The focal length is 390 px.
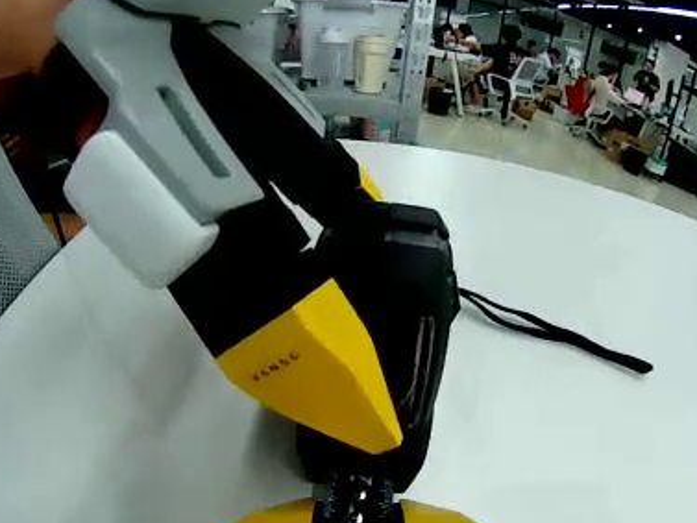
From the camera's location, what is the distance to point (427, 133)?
337.0cm

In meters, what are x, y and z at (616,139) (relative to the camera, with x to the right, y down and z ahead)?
(3.162, -1.590, 3.746)

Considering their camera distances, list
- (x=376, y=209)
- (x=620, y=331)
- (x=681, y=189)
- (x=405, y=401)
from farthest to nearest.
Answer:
(x=681, y=189) → (x=620, y=331) → (x=376, y=209) → (x=405, y=401)

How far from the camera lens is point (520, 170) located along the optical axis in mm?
443

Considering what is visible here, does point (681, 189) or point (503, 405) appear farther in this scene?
point (681, 189)

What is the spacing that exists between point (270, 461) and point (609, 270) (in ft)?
0.966

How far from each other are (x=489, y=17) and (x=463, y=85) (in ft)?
5.655

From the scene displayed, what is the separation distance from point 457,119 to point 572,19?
3000 millimetres

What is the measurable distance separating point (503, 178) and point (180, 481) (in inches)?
16.35

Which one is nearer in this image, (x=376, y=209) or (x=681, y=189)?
(x=376, y=209)

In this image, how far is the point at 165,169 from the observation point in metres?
0.065

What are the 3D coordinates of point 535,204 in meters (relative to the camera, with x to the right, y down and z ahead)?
(0.188, -0.063, 0.365)

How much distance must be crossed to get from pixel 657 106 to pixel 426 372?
555.3 cm

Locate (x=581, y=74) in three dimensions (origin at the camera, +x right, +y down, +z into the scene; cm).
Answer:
(318.4, -275.2, 434.3)

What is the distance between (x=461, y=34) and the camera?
419.6 cm

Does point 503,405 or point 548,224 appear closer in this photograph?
point 503,405

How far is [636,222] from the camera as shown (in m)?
0.376

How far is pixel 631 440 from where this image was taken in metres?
0.146

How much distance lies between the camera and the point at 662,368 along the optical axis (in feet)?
0.614

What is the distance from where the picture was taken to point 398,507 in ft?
0.305

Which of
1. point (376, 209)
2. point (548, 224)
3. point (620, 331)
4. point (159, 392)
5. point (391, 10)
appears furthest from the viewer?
point (391, 10)

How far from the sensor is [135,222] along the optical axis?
0.065m

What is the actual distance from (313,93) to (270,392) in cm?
93.6
